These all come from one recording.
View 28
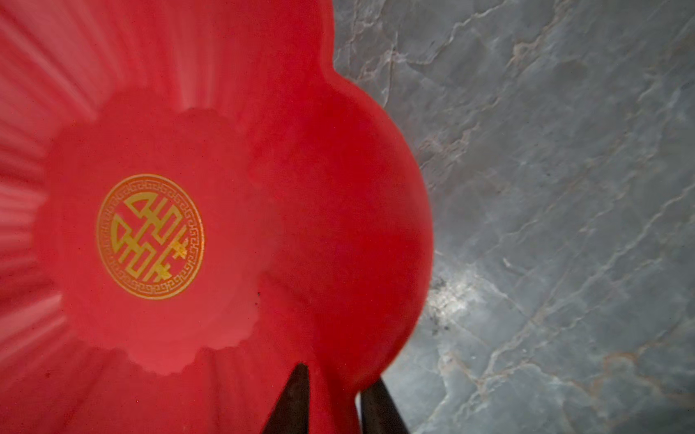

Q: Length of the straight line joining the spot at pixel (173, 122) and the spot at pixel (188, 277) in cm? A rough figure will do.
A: 7
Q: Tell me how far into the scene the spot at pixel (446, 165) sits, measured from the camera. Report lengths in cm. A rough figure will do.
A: 13
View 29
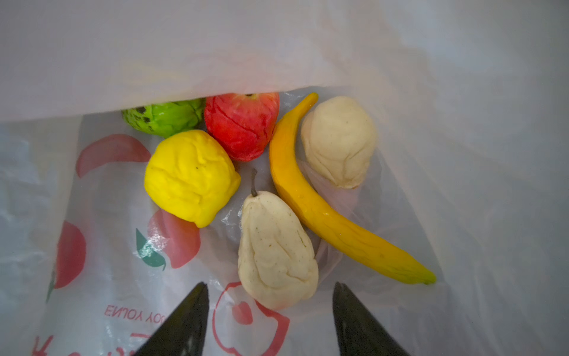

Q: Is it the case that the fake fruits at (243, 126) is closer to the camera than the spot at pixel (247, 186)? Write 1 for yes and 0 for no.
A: 1
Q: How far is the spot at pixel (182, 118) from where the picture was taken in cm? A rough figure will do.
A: 17
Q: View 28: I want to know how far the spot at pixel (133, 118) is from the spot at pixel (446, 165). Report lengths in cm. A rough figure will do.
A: 15
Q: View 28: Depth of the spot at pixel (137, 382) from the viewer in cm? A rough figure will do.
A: 14
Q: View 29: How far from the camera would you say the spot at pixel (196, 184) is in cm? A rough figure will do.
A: 14
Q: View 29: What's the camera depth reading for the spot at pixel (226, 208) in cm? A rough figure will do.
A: 20
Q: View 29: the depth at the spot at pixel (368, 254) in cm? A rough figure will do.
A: 17
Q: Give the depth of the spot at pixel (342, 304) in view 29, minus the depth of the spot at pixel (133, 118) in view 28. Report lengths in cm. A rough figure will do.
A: -5
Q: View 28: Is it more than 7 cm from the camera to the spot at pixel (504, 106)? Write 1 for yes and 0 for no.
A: 1
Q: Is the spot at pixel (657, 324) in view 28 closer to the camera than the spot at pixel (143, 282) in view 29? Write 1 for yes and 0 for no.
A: 1
